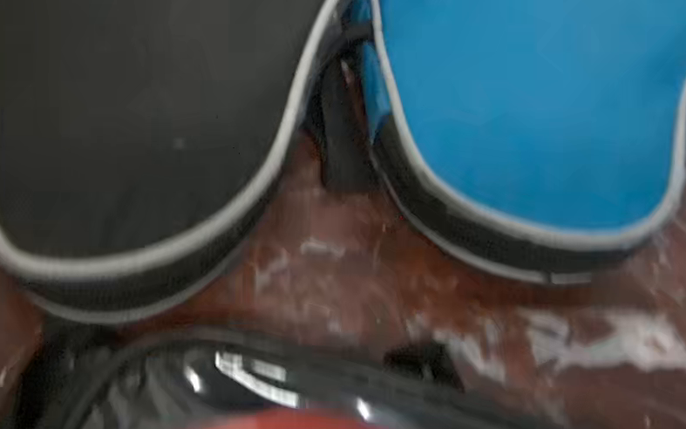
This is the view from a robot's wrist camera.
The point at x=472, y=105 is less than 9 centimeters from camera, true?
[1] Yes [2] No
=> 2
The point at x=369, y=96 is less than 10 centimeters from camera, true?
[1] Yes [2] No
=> 2
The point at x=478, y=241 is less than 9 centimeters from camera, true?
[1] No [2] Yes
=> 1
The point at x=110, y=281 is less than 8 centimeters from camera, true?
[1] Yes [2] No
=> 2
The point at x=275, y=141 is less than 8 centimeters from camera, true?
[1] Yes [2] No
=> 2
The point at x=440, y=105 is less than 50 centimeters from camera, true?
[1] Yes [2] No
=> 1
